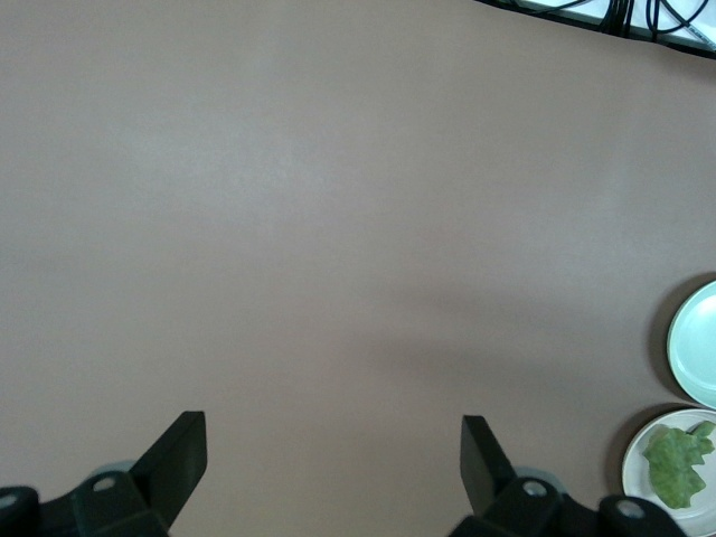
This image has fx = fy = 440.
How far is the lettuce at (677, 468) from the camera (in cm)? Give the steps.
True size: about 11.1 cm
Endpoints: (677, 429), (677, 508)
Size in pixels = 508 - 429 = 79 px
Distance from the camera = focal length * true size / size in pixels = 440 * 11.1 / 79 = 61.8 cm
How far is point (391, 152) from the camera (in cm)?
60.3
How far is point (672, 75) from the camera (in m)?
0.591
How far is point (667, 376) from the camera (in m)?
0.633
